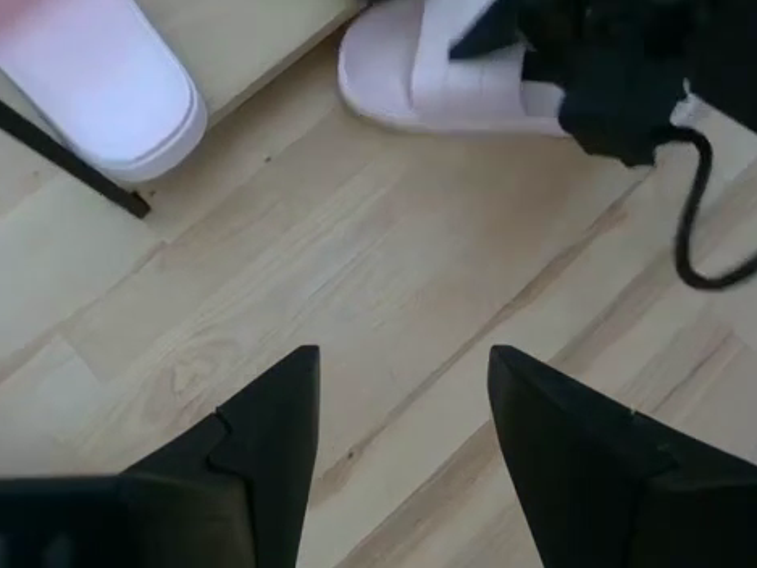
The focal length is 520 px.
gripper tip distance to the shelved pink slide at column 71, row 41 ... 33 centimetres
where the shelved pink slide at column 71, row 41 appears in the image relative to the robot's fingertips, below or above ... Above
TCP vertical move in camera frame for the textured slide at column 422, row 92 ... Up
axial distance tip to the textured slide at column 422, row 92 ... 28 centimetres
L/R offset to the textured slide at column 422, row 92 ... Right 3 centimetres
